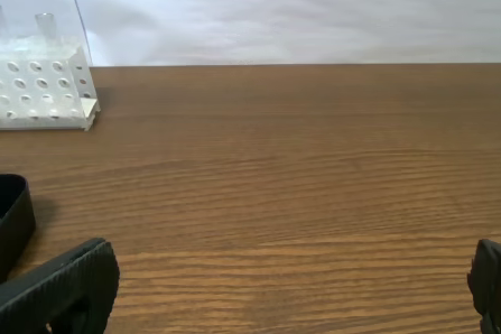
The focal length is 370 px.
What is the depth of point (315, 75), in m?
0.597
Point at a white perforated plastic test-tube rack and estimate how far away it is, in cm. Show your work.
Position in the image: (14, 83)
Opposite edges: (16, 38), (17, 128)
Apparent size = √((17 − 16)² + (128 − 38)²) = 90 px
Actual size ≈ 10.0 cm
Depth = focal length × actual size / apparent size = 370 × 10.0 / 90 = 41.1 cm
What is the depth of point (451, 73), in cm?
63.9
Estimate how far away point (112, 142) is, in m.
0.415
